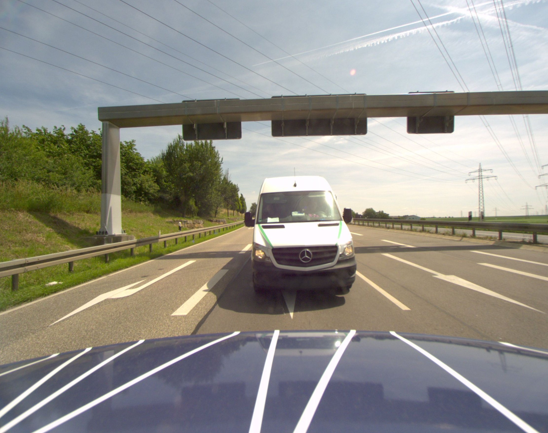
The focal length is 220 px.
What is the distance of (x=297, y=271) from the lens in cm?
349

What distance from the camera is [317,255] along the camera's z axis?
11.8ft

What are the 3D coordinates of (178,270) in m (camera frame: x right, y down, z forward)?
(-3.09, 1.76, 7.31)

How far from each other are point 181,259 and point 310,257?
7.30 m

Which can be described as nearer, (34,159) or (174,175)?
(34,159)

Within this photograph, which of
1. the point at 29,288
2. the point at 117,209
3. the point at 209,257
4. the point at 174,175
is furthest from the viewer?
the point at 174,175

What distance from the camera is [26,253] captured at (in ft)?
23.8

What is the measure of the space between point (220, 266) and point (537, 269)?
9.07 metres

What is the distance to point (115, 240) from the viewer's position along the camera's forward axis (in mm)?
10241

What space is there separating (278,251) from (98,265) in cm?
850

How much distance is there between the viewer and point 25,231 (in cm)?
833

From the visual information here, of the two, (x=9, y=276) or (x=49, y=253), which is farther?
(x=49, y=253)

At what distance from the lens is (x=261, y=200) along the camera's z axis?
5.13 m

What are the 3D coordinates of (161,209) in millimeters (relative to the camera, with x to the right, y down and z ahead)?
(-10592, -689, 21387)

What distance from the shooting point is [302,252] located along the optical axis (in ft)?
12.0

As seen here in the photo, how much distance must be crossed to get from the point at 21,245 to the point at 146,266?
3.89 metres

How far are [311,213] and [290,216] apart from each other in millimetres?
558

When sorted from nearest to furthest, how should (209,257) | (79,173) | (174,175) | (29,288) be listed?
(29,288) → (209,257) → (79,173) → (174,175)

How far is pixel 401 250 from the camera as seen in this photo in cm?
937

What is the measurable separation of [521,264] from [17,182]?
19.3 metres

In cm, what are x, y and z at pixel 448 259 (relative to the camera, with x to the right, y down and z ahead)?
(586, 143, 745)

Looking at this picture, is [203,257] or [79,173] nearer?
[203,257]

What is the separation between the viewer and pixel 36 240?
828 centimetres
